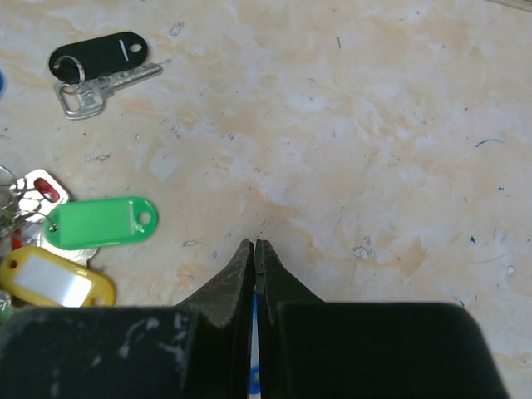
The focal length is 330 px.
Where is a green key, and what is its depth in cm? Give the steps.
Position in the image: (81, 224)
Endpoints: (44, 228), (157, 217)
Size in pixels = sqrt((157 - 44)^2 + (228 - 217)^2) = 114 px
Real size: about 5.0 cm
Depth = focal length * real size / size in pixels = 330 * 5.0 / 114 = 14.5 cm
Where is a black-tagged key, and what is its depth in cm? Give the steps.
Position in the image: (102, 56)
Endpoints: (50, 68), (147, 46)
Size in pixels = sqrt((147 - 50)^2 + (68 - 46)^2) = 99 px
Real size: about 4.9 cm
Depth = focal length * real size / size in pixels = 330 * 4.9 / 99 = 16.3 cm
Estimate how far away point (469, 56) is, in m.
0.195
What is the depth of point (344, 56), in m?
0.185
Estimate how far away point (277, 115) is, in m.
0.174
